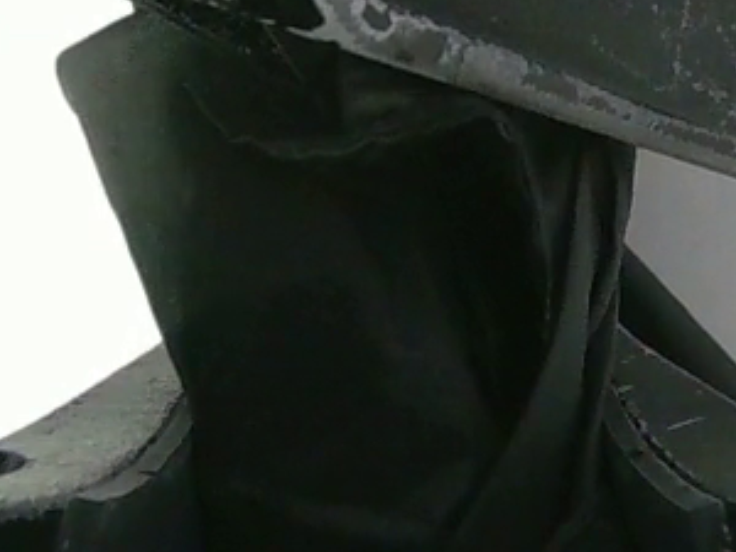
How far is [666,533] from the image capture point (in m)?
0.075

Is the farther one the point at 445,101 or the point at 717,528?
the point at 445,101

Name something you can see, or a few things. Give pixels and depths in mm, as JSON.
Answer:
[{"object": "fabric", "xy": [354, 295], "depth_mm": 92}]

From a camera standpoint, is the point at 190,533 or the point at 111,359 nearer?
the point at 190,533

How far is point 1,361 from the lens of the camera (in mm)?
208

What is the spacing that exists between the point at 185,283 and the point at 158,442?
1.7 centimetres

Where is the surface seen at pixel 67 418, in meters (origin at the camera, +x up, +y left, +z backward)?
(-0.013, 0.028, -0.092)

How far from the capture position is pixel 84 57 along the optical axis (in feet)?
0.315

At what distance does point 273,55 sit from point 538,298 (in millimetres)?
35

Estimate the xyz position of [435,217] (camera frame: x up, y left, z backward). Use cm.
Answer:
(0.6, -0.6, -9.1)

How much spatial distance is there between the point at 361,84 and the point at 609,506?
0.046 metres

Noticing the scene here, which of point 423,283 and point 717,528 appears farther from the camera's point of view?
point 423,283

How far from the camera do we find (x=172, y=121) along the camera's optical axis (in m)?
0.093

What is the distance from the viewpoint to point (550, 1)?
85mm

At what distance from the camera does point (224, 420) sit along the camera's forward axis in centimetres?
9.7

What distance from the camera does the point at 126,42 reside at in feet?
0.306

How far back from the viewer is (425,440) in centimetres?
9.4

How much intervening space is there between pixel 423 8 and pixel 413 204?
19 millimetres
